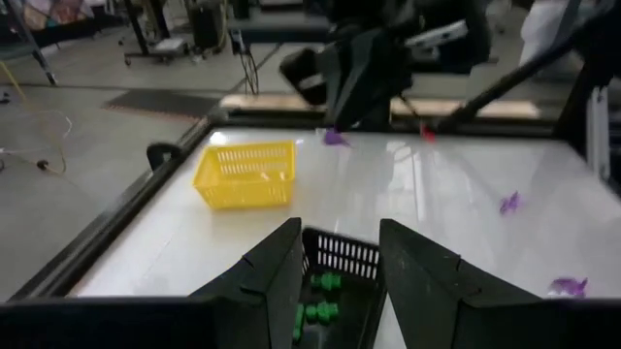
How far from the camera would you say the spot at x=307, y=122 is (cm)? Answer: about 67.7 centimetres
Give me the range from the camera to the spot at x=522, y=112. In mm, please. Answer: about 661 millimetres
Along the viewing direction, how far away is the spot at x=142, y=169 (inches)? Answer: about 80.8 inches
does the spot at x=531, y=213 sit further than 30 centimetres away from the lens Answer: yes
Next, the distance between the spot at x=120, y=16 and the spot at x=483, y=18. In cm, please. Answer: about 621.5 centimetres
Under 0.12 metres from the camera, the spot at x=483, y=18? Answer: no
